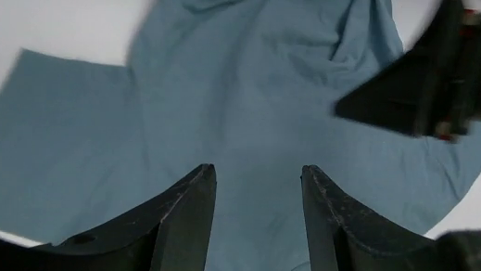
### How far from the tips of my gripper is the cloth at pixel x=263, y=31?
around 40.4 centimeters

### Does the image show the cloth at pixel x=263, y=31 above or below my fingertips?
above

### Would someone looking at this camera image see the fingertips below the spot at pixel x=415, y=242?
no

